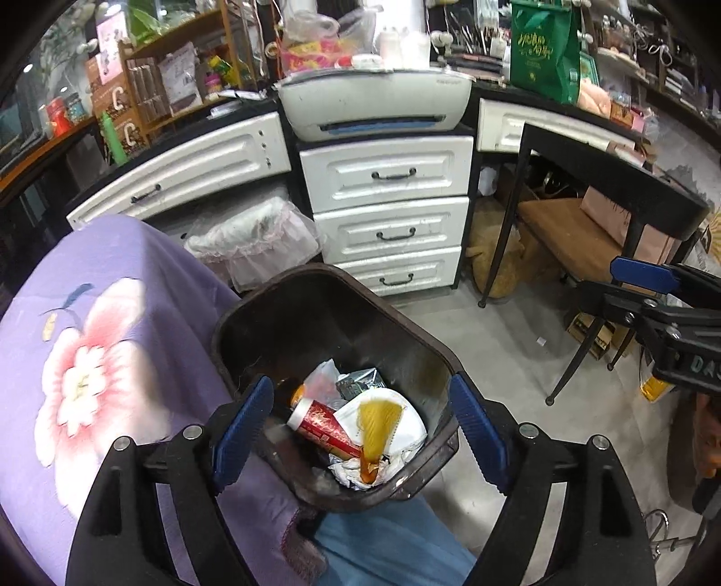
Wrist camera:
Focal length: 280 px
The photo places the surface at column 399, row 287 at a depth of 91.6 cm.
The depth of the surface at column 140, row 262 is 16.4 cm.
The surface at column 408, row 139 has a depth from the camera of 55.2 cm.
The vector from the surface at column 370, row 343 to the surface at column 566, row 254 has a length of 48.7 cm.
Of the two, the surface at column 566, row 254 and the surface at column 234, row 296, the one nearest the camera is the surface at column 234, row 296.
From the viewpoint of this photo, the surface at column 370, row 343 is 40.8 cm away.
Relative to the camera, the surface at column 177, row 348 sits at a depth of 16.5 cm.
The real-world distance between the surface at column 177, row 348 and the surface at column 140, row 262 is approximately 7.7 cm.
